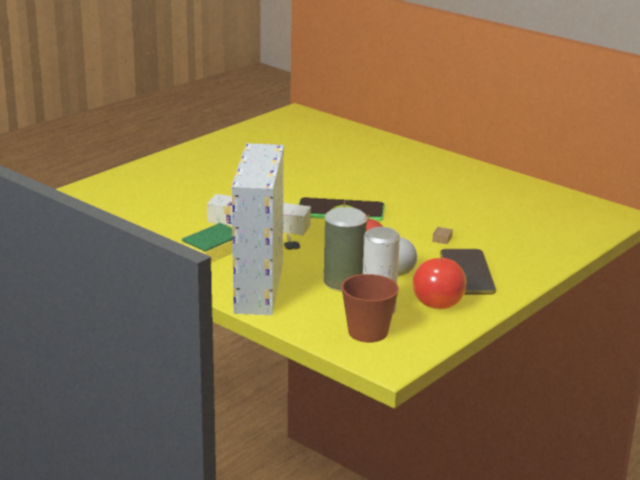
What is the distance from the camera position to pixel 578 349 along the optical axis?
2426 millimetres

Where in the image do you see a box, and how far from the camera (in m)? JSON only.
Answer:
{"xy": [257, 229], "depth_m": 1.785}

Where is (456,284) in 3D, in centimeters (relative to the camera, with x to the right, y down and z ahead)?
(20.8, 6.8, 183.7)

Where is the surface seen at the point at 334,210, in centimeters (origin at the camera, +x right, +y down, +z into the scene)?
(2.3, -4.7, 190.8)

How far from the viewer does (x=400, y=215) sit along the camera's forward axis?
2.190 meters

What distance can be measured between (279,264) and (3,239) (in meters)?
0.552

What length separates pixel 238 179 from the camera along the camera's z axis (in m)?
1.781

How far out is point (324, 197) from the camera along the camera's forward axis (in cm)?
225.6

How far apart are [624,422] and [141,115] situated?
10.906ft

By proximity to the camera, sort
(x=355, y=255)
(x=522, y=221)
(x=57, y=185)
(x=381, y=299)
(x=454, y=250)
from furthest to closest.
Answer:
1. (x=57, y=185)
2. (x=522, y=221)
3. (x=454, y=250)
4. (x=355, y=255)
5. (x=381, y=299)

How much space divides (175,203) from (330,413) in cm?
96.6

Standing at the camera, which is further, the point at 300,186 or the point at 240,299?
the point at 300,186

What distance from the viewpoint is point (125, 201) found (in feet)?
7.287

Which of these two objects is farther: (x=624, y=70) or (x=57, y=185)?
(x=57, y=185)

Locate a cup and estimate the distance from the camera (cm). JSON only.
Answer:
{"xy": [369, 306], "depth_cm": 174.1}

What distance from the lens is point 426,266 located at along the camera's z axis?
185.1 cm

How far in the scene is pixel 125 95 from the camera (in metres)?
5.467

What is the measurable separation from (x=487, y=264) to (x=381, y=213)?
257 mm

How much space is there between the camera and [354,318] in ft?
5.785
